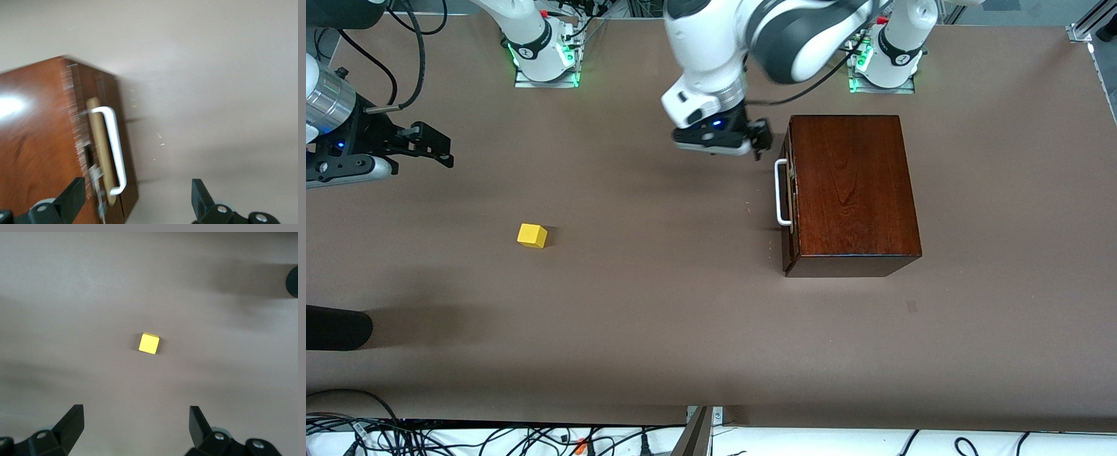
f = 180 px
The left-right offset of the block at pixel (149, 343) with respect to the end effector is 1.1 cm right.
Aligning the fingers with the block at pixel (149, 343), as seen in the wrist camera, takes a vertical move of 2.2 cm up.
